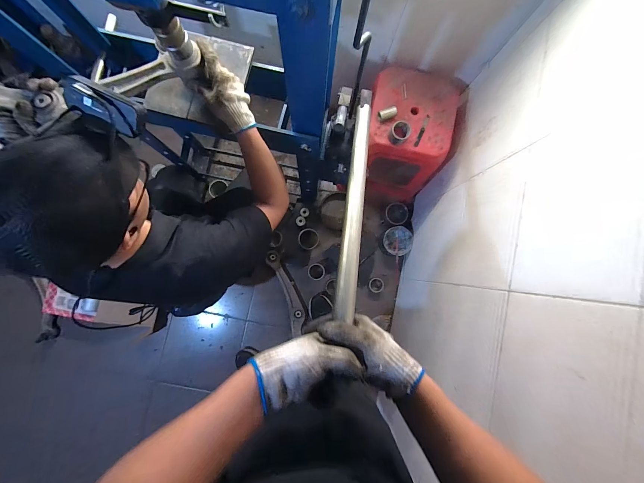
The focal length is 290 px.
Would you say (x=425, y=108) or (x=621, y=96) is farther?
(x=425, y=108)

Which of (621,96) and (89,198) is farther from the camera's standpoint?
(621,96)

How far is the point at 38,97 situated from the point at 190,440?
637 millimetres

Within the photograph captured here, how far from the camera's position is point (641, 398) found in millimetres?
337

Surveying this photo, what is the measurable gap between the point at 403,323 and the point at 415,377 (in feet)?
2.287

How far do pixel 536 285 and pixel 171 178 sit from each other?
3.836 feet

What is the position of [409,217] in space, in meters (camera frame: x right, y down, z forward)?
(0.388, -0.107, 1.291)

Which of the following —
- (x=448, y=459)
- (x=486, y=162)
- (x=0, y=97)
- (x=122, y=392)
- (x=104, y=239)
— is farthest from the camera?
(x=122, y=392)

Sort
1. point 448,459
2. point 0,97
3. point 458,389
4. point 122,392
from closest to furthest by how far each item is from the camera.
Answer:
point 448,459 → point 0,97 → point 458,389 → point 122,392

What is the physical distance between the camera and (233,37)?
39.62 inches

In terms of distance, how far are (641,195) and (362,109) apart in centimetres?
46.6

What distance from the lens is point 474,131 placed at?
2.905 ft

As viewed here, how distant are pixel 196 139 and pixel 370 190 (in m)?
0.759

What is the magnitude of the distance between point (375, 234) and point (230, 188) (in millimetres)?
621

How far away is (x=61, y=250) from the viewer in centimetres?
40.1

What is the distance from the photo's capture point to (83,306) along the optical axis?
1.126m

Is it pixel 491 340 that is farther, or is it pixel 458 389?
pixel 458 389

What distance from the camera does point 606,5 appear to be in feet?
1.666

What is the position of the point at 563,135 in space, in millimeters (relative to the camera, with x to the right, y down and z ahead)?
(460, -202, 556)

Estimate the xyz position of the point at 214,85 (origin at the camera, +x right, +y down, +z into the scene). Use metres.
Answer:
(-0.210, -0.304, 0.568)

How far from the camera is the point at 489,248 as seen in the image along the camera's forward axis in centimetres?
68.5

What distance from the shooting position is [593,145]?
494mm

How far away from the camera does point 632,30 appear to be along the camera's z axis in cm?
45.4
